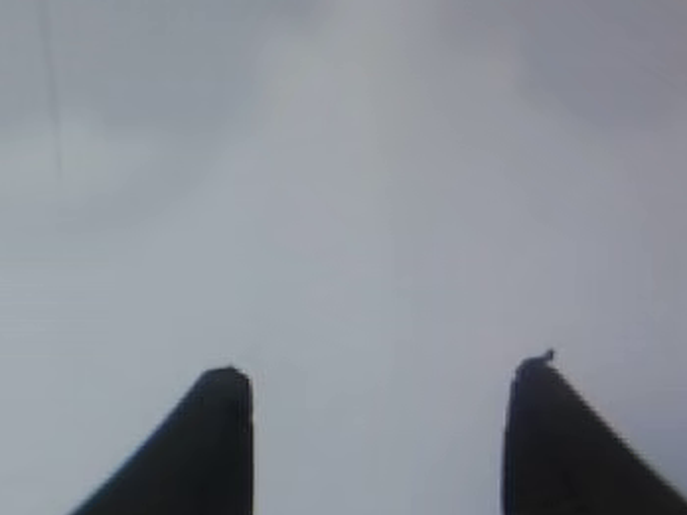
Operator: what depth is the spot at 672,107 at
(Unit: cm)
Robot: about 23.7 centimeters
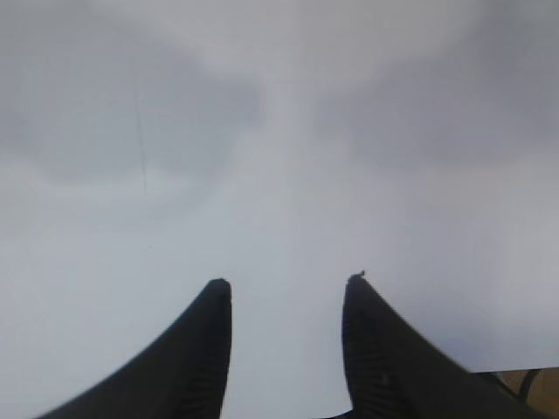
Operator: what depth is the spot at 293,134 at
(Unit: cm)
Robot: about 23.0 centimeters
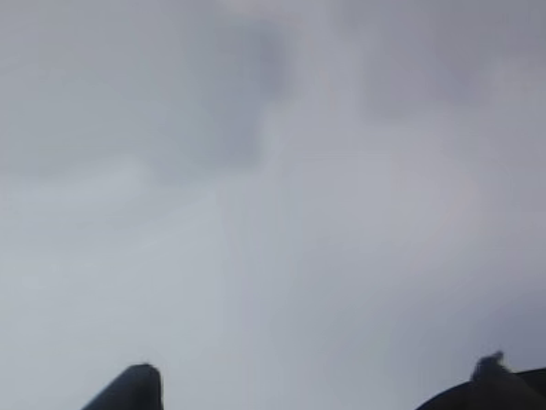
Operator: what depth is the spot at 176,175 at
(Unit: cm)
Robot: about 22.0 centimeters
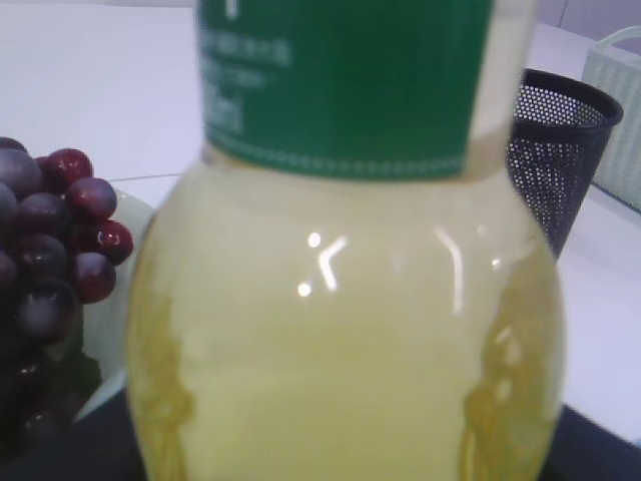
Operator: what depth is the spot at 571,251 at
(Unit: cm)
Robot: about 30.9 centimeters
